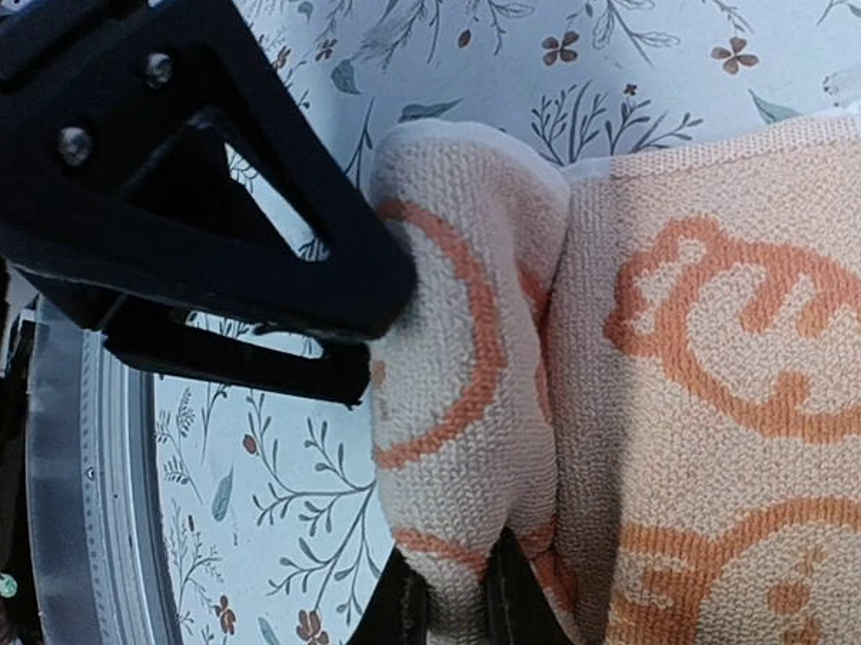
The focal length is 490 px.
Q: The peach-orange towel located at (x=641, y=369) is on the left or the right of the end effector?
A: Right.
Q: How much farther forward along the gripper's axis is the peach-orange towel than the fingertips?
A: 2.4 centimetres.
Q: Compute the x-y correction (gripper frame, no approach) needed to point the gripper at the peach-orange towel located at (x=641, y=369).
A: 4.2 centimetres to the right, then 2.9 centimetres up.
